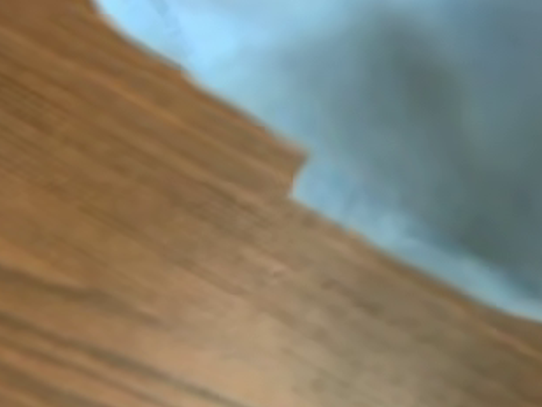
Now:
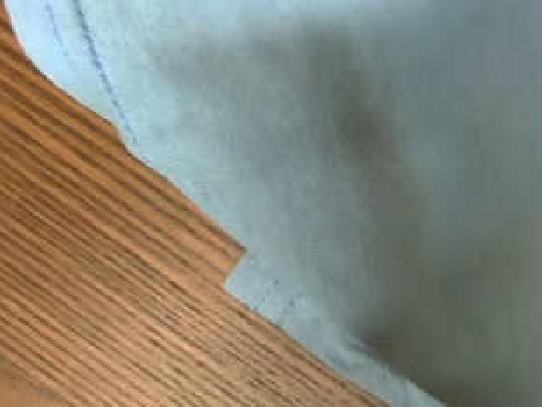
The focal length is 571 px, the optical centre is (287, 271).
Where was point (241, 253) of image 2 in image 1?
[302, 162]
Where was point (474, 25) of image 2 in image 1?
out of view
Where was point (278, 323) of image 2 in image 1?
[343, 222]
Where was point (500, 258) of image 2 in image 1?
[534, 134]
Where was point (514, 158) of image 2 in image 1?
[536, 40]
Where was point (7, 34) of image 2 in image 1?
[88, 9]
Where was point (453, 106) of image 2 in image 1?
[474, 2]
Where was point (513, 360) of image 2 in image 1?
out of view
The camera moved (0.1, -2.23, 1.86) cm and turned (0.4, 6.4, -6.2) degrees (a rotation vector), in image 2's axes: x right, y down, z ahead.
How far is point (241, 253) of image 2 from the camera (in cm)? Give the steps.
Same point in image 1: (302, 162)
Lens distortion: small
Corrected for the turn = (302, 162) rotated by (-0.4, -6.4, 6.2) degrees = (250, 165)
Parallax in y = 165 - 253 = -88 px
Pixels from centre = 165 - 271 = -106 px
Depth = (focal length * move down - pixels from centre * move ahead) / parallax = (571 * (-2.23) - (-106) * 1.86) / (-88) = (-1273.33 - (-197.16)) / (-88) = -1076.17 / (-88) = 12.2 cm
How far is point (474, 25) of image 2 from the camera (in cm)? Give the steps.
Same point in image 1: out of view, so can't triangulate
Depth by eye: about 10.6 cm
